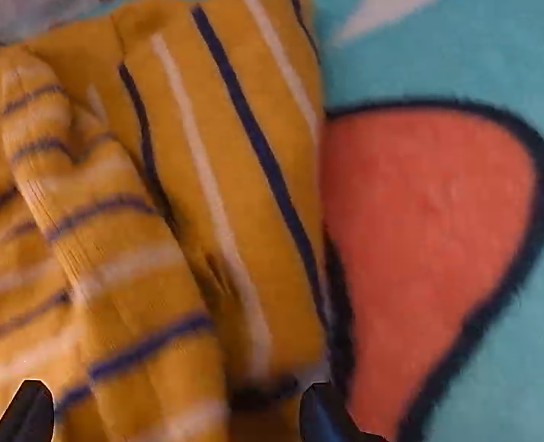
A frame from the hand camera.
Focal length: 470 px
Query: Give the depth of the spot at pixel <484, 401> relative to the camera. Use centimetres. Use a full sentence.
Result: The distance between the lens and the spot at pixel <484, 401> is 12.6 centimetres.
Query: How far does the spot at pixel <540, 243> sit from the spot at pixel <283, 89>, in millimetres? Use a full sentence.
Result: The 3D distance between the spot at pixel <283, 89> and the spot at pixel <540, 243> comes to 101 millimetres.
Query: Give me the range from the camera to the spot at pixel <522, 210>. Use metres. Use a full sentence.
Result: The camera is separated from the spot at pixel <522, 210> by 0.144 metres.
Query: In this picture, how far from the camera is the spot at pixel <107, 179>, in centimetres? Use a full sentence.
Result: The estimated depth of the spot at pixel <107, 179> from the camera is 13.7 centimetres.
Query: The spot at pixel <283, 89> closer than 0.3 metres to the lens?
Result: yes
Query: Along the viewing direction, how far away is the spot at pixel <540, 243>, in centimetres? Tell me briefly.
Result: The depth of the spot at pixel <540, 243> is 13.8 centimetres.
